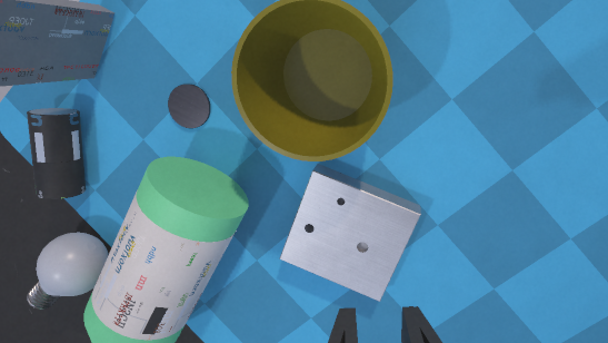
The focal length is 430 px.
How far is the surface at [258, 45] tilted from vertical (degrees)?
10
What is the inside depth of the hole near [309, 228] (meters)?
0.01
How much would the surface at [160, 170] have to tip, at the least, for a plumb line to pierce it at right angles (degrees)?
90
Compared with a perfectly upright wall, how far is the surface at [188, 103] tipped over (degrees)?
90
